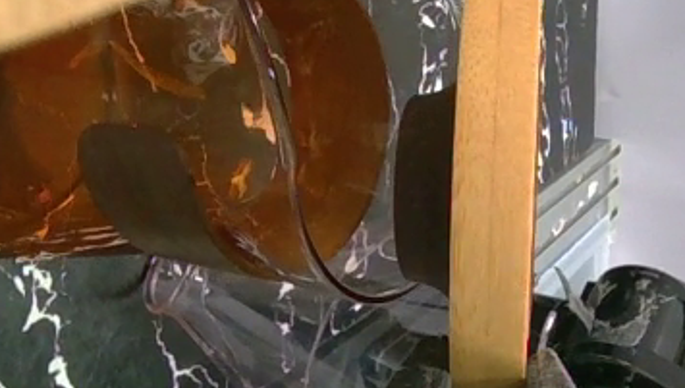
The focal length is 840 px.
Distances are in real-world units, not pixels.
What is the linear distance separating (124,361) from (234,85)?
0.151 meters

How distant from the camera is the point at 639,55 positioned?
0.659 m

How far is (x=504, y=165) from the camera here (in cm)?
12.0

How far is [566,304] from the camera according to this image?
0.455 metres

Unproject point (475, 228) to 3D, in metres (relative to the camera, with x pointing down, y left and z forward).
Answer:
(0.005, -0.019, 0.119)

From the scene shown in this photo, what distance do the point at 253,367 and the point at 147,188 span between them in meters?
0.180

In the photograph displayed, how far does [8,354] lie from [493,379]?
0.183 meters

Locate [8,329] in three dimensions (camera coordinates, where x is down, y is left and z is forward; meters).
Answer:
(0.040, 0.094, 0.259)

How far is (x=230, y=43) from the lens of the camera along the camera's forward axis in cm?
18.0

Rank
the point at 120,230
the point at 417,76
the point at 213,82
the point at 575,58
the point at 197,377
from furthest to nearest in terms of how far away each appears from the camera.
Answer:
the point at 575,58, the point at 417,76, the point at 197,377, the point at 120,230, the point at 213,82

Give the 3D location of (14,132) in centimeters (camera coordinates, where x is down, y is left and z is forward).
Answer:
(-1.4, 7.7, 22.0)

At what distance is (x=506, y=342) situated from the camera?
0.393 ft

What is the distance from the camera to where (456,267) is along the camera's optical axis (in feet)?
0.391

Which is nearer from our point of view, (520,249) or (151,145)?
(520,249)

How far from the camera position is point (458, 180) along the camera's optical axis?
120 mm

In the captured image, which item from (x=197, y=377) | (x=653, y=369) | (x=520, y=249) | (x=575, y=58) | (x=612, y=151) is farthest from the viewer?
(x=612, y=151)

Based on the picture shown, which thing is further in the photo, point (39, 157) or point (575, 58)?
point (575, 58)

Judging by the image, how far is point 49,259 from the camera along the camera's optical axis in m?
0.268

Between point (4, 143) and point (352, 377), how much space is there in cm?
23.2

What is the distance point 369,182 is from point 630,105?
1.718 feet

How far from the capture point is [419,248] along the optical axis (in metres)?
0.153

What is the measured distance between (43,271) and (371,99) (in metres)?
0.116
